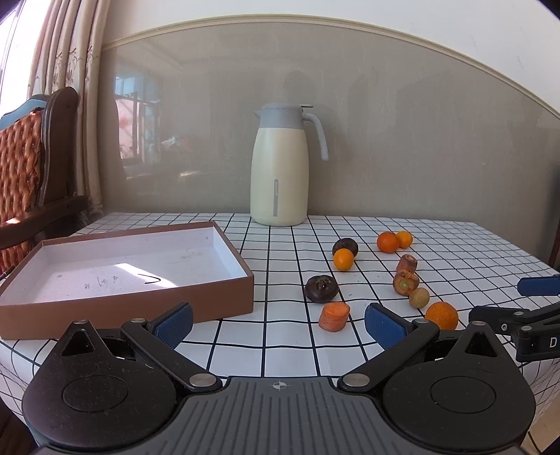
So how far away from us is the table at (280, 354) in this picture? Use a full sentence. The table at (280, 354) sits 0.226 meters from the camera.
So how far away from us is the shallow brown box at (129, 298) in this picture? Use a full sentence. The shallow brown box at (129, 298) sits 0.218 meters from the camera.
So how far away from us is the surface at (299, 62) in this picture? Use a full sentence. The surface at (299, 62) sits 0.571 meters from the camera.
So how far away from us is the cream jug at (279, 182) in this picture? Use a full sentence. The cream jug at (279, 182) sits 0.543 meters from the camera.
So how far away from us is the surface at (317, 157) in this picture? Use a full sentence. The surface at (317, 157) sits 0.659 meters from the camera.
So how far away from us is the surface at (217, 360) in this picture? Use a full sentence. The surface at (217, 360) sits 0.212 meters from the camera.
